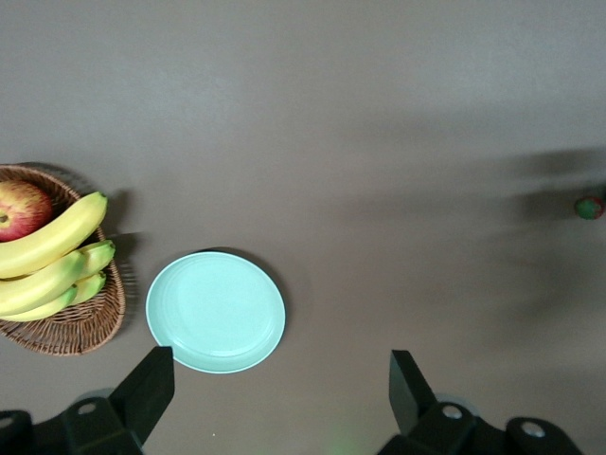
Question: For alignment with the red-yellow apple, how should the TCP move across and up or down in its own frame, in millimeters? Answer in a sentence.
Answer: Move the gripper 320 mm to the left and 66 mm up.

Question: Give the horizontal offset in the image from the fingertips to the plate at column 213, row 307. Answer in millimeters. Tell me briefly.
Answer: 128 mm to the left, roughly.

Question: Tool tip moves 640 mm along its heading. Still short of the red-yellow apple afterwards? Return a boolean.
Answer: false

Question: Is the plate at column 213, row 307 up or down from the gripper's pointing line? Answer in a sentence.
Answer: For pointing at the plate at column 213, row 307, the required vertical shift in gripper coordinates is down.

